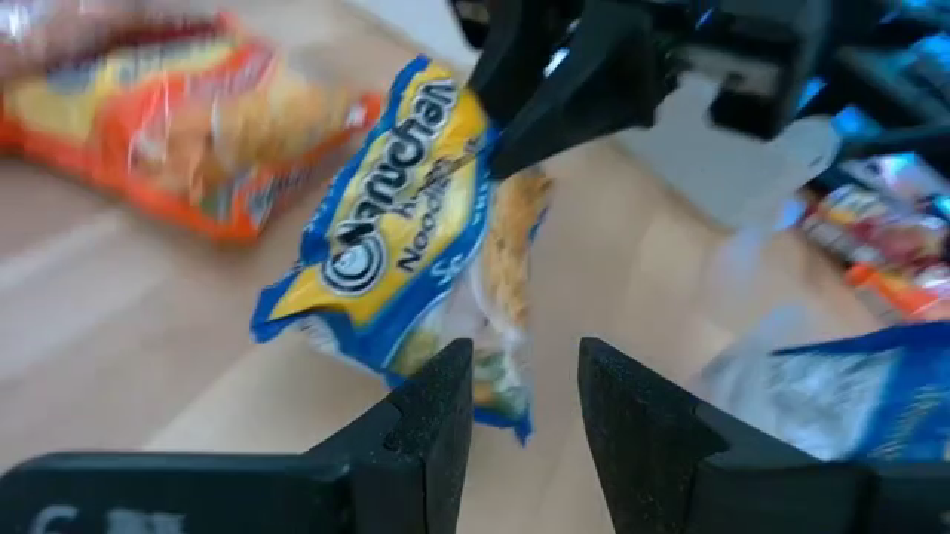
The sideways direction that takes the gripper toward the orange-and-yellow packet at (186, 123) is left.
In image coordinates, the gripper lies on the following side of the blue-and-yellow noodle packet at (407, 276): right.
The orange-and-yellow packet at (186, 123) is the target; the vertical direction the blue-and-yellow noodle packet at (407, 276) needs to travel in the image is up.
